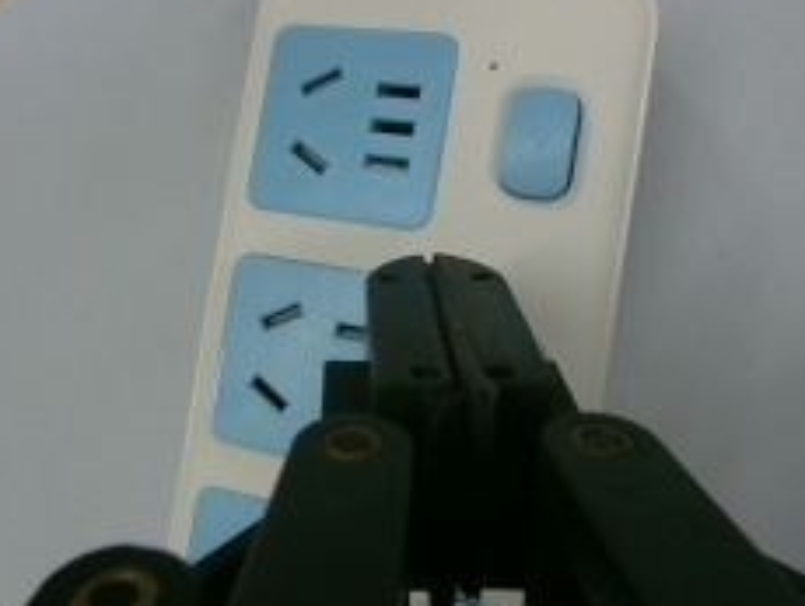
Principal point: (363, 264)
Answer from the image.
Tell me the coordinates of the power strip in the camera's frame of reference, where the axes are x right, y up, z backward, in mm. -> (40, 2, -120)
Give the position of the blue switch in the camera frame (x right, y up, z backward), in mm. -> (28, 20, -124)
